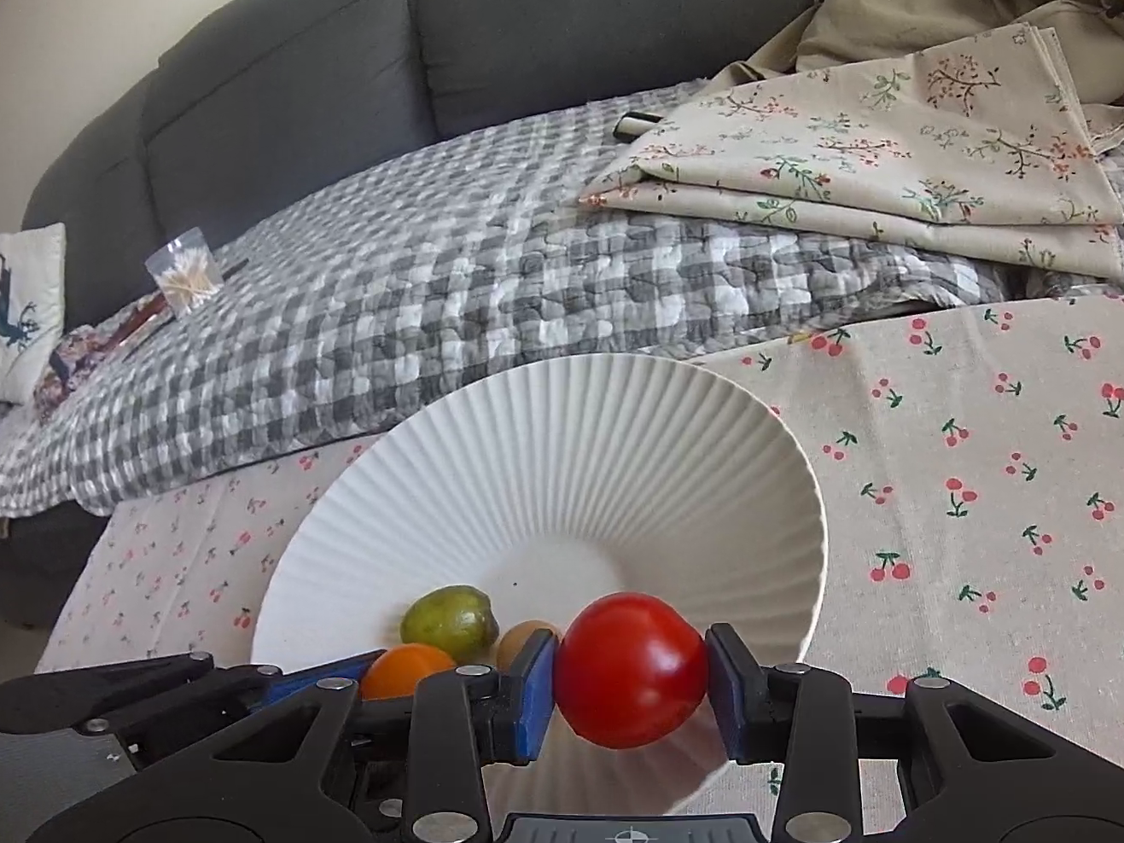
In a depth map coloured red for near and blue for far, would the red tomato at (630, 675) be redder than the green fruit at (454, 617)?
(A) no
(B) yes
B
If the wrist turned the camera toward the cherry-print cloth at (1070, 497), would it be turning left or right?
(A) right
(B) left
A
Suppose the planner mirrors the frame horizontally. Which side, left or right, holds the cherry-print cloth at (1070, 497)?
(A) left
(B) right
A
If motion from the red tomato at (630, 675)'s position to the green fruit at (454, 617)'s position continued one more equal step, would it end up to the left or right of the green fruit at (454, 617)?
(A) left
(B) right
A
Using a camera frame where z increases straight out from the lens, is the z value of the red tomato at (630, 675) smaller than that of the green fruit at (454, 617)?
(A) no
(B) yes
B
